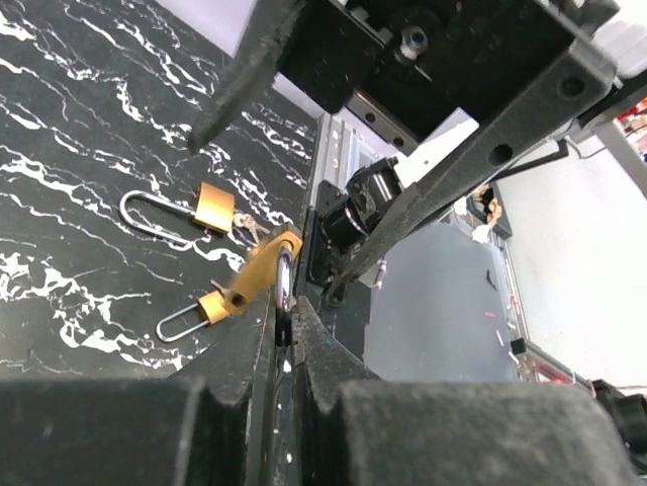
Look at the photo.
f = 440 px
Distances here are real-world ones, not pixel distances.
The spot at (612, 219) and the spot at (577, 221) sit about 0.178 m from each other.
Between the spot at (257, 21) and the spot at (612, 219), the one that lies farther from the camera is the spot at (612, 219).
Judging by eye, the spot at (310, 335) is 0.102 m from the camera.
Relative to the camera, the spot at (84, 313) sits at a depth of 0.370 m.
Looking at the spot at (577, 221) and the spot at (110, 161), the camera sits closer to the spot at (110, 161).
